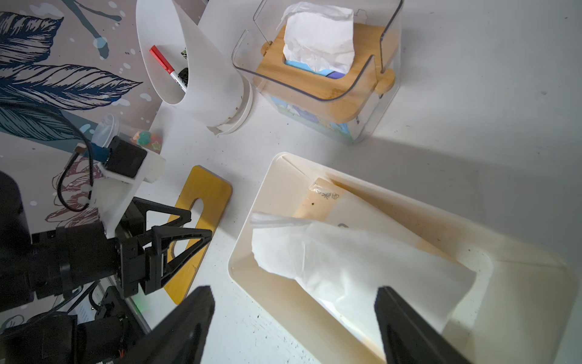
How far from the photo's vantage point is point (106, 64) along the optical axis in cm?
50.1

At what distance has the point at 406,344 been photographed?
68 millimetres

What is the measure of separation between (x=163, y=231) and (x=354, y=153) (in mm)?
244

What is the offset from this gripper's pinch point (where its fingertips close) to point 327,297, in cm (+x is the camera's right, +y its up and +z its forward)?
(2.7, -3.4, 6.2)

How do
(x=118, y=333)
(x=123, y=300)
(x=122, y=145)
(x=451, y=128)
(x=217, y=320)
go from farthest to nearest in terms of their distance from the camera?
(x=123, y=300), (x=118, y=333), (x=217, y=320), (x=451, y=128), (x=122, y=145)

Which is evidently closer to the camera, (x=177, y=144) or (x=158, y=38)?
(x=158, y=38)

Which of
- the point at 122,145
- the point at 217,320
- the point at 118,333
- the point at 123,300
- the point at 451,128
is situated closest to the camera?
the point at 122,145

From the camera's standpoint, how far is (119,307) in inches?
15.80

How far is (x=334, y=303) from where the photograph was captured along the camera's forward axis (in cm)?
15.7

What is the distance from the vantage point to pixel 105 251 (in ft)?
0.681

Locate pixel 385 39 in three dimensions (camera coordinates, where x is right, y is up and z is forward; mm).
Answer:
(82, 115, 180)

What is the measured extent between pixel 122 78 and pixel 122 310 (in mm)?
513

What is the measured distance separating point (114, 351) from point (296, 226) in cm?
45.9

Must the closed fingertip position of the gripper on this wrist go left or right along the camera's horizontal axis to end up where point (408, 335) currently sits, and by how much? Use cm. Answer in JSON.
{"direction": "right", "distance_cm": 3.8}

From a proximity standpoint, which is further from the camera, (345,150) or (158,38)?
(158,38)

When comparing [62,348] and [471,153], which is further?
[62,348]

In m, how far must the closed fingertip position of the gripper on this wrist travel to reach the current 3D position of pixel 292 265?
0.057

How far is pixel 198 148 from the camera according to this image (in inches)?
16.89

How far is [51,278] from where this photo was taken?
180 millimetres

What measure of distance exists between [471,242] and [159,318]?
0.472 m

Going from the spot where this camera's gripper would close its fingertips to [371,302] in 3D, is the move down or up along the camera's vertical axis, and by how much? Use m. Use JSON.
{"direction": "down", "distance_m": 0.029}

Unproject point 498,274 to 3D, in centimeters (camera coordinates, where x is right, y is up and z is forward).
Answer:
(18.4, -7.9, 18.1)

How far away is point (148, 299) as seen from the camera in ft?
1.269

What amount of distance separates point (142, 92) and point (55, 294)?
1.777ft

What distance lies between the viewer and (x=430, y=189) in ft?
0.732

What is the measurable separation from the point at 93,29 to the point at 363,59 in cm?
61.9

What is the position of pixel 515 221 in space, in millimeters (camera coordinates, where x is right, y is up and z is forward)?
(205, -36, 187)
